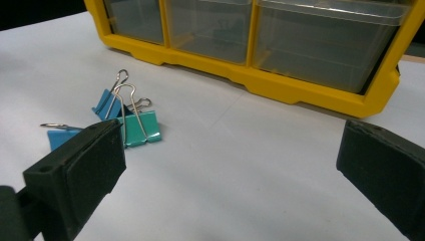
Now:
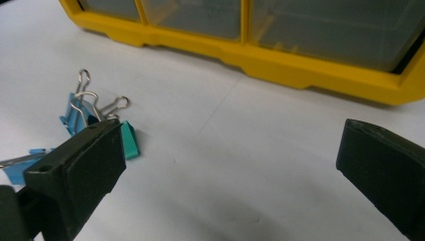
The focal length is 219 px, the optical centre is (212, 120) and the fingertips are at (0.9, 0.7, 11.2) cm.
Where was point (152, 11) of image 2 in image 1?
[174, 38]
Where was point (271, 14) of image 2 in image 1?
[268, 50]
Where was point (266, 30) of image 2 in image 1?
[265, 60]
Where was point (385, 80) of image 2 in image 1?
[354, 98]
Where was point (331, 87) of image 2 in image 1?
[315, 103]
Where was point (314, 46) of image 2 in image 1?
[302, 72]
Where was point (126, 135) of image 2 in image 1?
[152, 122]
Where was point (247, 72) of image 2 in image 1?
[249, 89]
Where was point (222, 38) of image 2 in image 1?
[230, 62]
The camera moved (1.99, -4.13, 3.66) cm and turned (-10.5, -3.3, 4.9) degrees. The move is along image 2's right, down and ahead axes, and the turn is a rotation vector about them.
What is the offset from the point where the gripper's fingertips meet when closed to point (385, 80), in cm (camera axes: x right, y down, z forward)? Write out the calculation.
Same point in image 1: (354, 98)
Lens distortion: small
Corrected for the turn = (354, 98) rotated by (10.5, 3.3, -4.9) degrees = (375, 41)
Disparity in y = 41 - 80 = -39 px
Pixels from centre = 41 - 120 = -79 px
Depth = (focal length * move down - pixels from centre * move ahead) / disparity = (219 * (-4.13) - (-79) * 3.66) / (-39) = (-904.47 - (-289.14)) / (-39) = -615.33 / (-39) = 15.8 cm
Right of the camera ≈ 12.7 cm
Down from the camera ≈ -2.9 cm
From the fingertips = (right, down, depth) - fingertips = (12.7, -2.9, 15.8) - (0.9, 0.7, 11.2) = (11.8, -3.6, 4.6) cm
Would the fingertips close on that exact spot? no
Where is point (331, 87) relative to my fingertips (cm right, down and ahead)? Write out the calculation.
Same point in image 1: (315, 103)
Lens distortion: small
Corrected for the turn = (315, 103) rotated by (10.5, 3.3, -4.9) degrees = (331, 50)
Disparity in y = 50 - 87 = -37 px
Pixels from centre = 50 - 120 = -70 px
Depth = (focal length * move down - pixels from centre * move ahead) / disparity = (219 * (-4.13) - (-70) * 3.66) / (-37) = (-904.47 - (-256.2)) / (-37) = -648.27 / (-37) = 17.5 cm
Right of the camera = (x - centre x) * depth / focal length = (331 - 212) * 17.5 / 219 = 9.5 cm
Down from the camera = (y - centre y) * depth / focal length = (87 - 120) * 17.5 / 219 = -2.6 cm
From the fingertips = (right, down, depth) - fingertips = (9.5, -2.6, 17.5) - (0.9, 0.7, 11.2) = (8.6, -3.3, 6.3) cm
Would the fingertips close on that exact spot? no
